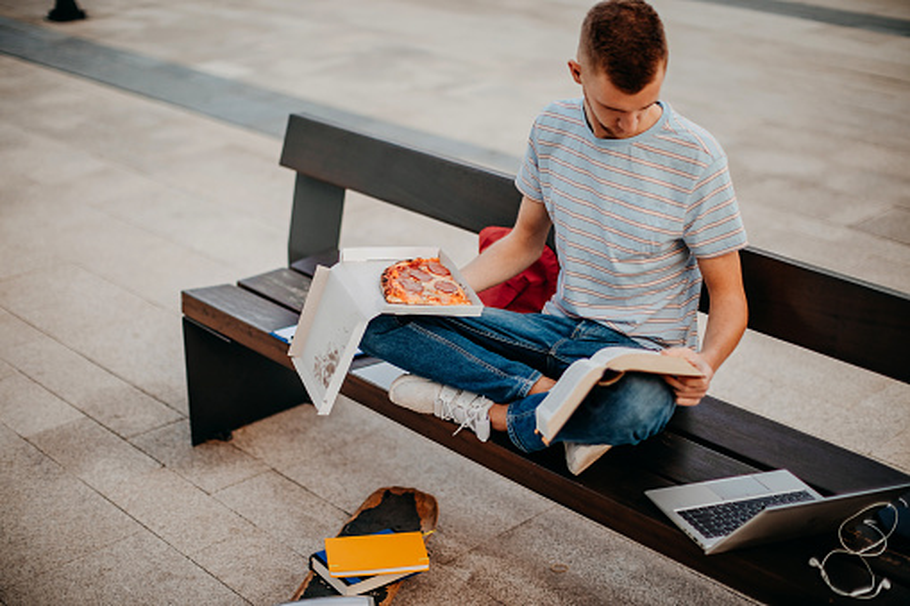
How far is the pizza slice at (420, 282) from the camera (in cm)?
263.3
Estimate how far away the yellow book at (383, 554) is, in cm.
262.5
